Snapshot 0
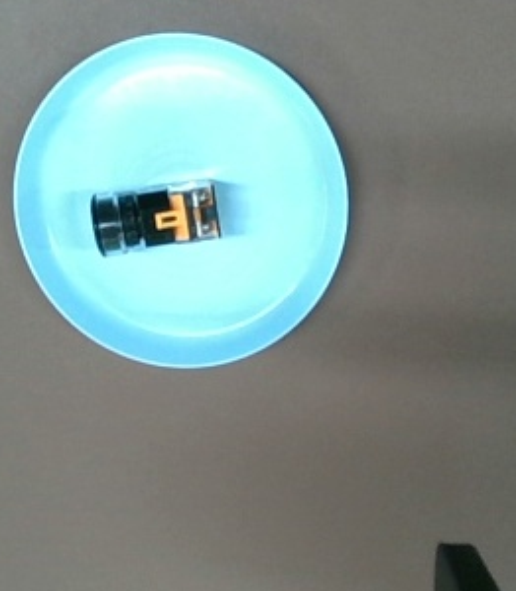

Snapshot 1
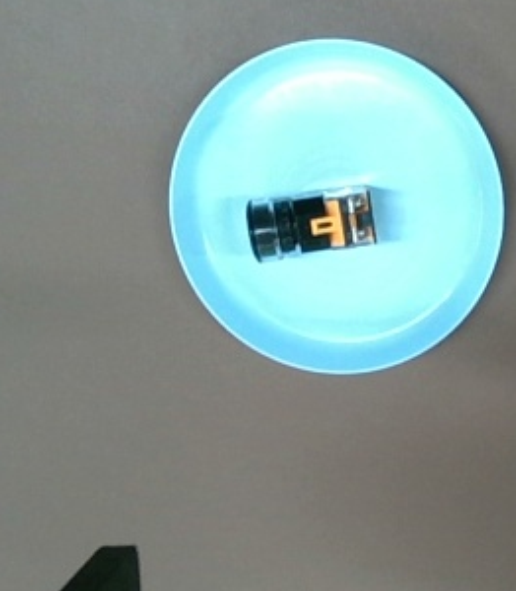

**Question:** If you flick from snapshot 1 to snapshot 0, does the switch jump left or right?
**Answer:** left

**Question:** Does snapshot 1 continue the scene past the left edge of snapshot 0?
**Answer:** yes

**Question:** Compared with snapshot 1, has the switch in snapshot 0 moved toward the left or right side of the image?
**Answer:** left

